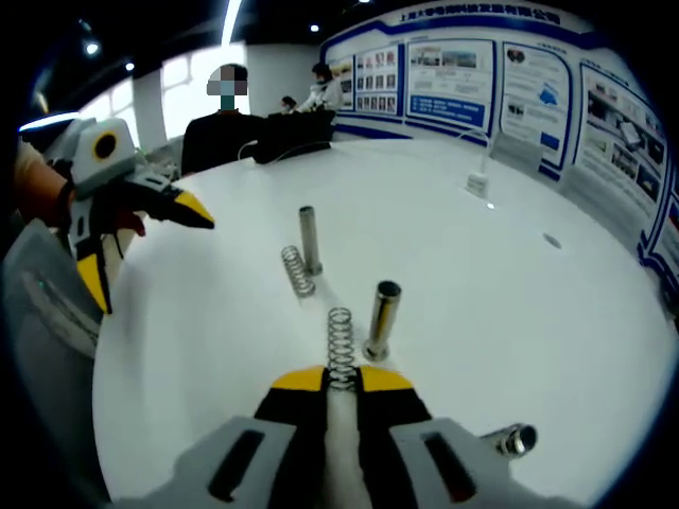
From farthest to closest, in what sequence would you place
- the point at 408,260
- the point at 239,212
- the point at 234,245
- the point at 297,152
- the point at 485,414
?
the point at 297,152
the point at 239,212
the point at 234,245
the point at 408,260
the point at 485,414

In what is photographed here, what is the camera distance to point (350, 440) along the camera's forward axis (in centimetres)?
9.0

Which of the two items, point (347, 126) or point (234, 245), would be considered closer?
point (234, 245)

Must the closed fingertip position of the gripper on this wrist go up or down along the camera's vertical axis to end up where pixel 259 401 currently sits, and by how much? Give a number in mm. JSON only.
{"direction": "down", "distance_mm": 19}

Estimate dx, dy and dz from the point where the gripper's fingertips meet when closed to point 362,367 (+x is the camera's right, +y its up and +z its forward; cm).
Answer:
(0.6, 0.5, -1.4)

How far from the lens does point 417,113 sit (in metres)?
2.133

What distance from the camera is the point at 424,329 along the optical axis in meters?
0.145

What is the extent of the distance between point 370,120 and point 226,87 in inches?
106.21

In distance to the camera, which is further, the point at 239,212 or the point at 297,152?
the point at 297,152

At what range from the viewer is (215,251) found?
0.215 metres

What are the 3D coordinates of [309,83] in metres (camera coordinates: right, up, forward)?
(-0.694, 3.657, 3.429)

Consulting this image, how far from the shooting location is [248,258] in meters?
0.206

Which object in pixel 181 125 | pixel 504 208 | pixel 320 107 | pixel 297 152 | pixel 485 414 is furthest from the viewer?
pixel 181 125

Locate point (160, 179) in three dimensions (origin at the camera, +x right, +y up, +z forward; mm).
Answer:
(-185, 84, 158)

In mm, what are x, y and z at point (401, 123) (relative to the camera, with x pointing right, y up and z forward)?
(756, 1804, 2422)

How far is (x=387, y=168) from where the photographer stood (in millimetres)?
440

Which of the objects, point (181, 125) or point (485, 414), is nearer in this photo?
point (485, 414)

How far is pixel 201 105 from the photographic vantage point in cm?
269.0

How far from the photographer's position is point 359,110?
9.841 ft

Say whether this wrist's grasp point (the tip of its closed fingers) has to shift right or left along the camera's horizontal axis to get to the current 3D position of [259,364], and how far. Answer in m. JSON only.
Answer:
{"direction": "left", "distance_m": 0.057}

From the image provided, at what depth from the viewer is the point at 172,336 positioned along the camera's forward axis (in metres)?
0.131

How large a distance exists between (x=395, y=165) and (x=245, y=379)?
1.569 ft

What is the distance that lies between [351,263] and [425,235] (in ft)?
0.318

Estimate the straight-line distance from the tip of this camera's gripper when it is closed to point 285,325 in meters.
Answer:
0.053

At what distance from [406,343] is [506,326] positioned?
89 millimetres

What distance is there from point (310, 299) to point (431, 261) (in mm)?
118
